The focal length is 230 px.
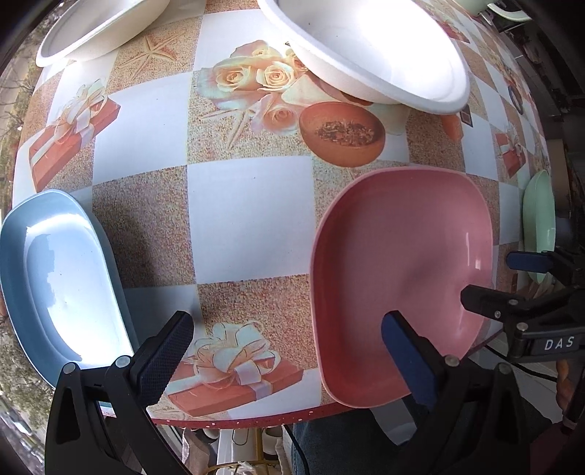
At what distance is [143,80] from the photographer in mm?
90

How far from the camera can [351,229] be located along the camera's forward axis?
11.8cm

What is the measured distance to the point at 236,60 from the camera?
0.098 metres

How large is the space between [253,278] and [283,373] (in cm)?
6.8

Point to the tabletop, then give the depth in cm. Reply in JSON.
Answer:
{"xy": [249, 219], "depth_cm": 11.4}

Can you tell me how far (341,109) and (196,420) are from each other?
9.57 inches

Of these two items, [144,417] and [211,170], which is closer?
[144,417]

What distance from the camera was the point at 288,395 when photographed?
135 millimetres

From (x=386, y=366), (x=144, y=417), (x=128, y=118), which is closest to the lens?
(x=144, y=417)

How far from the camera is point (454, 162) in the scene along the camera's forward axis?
5.05 inches

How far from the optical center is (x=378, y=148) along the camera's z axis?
0.391ft

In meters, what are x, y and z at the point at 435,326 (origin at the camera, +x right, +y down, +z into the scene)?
(0.108, 0.057, 0.132)

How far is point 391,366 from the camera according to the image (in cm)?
12.9

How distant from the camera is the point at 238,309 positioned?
0.394 ft

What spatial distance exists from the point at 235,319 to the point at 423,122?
0.182 meters

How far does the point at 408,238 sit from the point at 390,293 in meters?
0.036

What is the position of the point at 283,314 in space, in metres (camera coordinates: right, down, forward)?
(-0.002, 0.037, 0.124)

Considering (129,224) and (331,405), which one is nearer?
(129,224)
